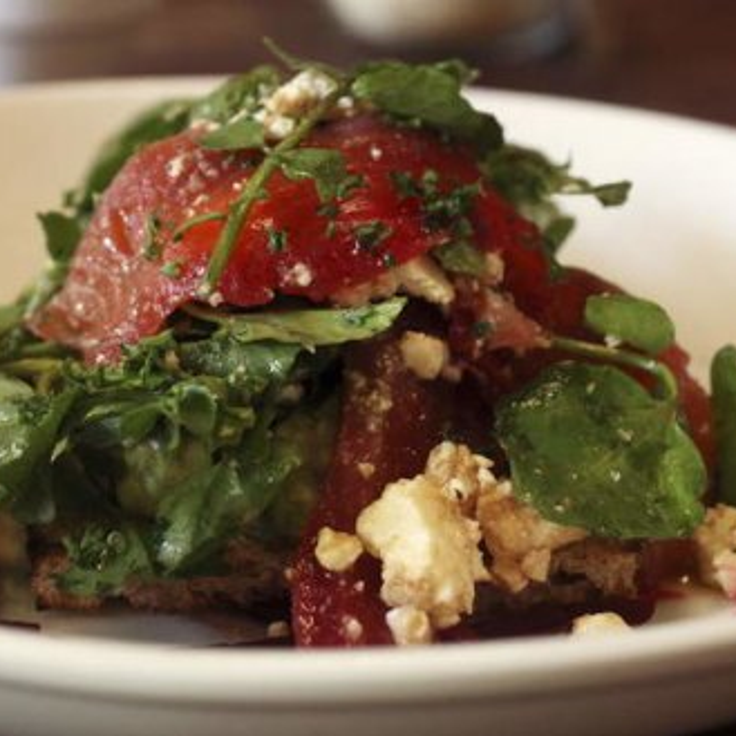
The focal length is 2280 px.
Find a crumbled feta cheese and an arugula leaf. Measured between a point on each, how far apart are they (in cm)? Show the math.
Crumbled feta cheese: pixel (423, 549), depth ~ 30.1 cm
Arugula leaf: pixel (307, 323), depth ~ 32.4 cm
Difference in the image plane ~ 3.4 cm
Depth difference = 32.4 - 30.1 = 2.3 cm
Straight-line distance = sqrt(difference in the image plane**2 + depth difference**2) = sqrt(3.4**2 + 2.3**2) = 4.1 cm
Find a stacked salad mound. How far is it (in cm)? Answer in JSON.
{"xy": [341, 383], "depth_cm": 33.5}
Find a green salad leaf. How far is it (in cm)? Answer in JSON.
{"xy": [600, 455], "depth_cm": 32.8}
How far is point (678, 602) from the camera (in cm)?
33.3
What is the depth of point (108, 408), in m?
0.324
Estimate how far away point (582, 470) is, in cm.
32.6
